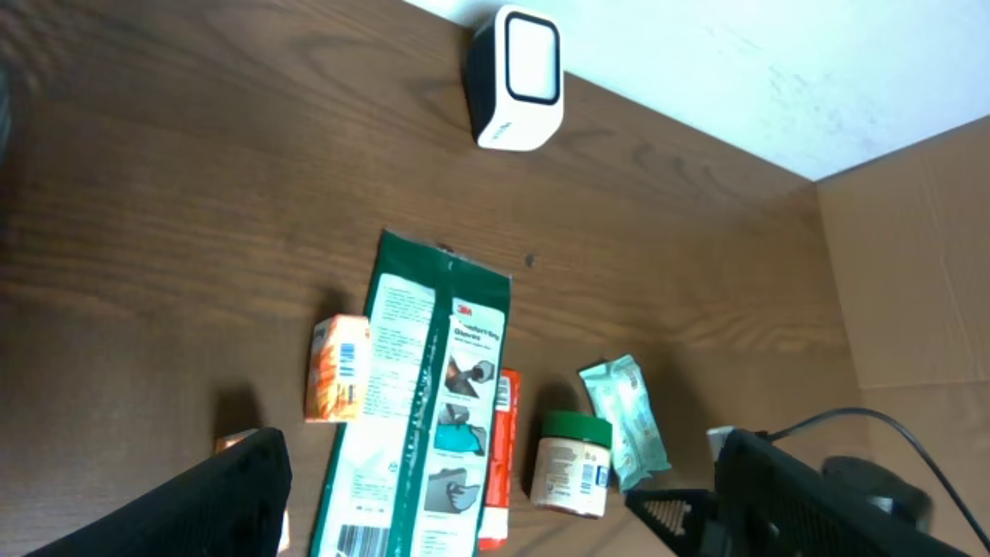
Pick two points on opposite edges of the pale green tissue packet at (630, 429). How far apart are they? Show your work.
Physical size: about 13.2 cm
Endpoints: (607, 362), (647, 477)
Size in the image = sqrt((647 - 607)^2 + (477 - 362)^2) = 122 px
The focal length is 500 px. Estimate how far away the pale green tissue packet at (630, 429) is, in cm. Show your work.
Depth = focal length * physical size / size in the image = 500 * 13.2 / 122 = 54.1 cm
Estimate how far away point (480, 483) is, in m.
0.430
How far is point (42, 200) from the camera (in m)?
0.320
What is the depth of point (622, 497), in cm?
53.5
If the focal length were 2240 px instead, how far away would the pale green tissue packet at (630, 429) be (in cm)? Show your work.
Depth = focal length * physical size / size in the image = 2240 * 13.2 / 122 = 242.4 cm
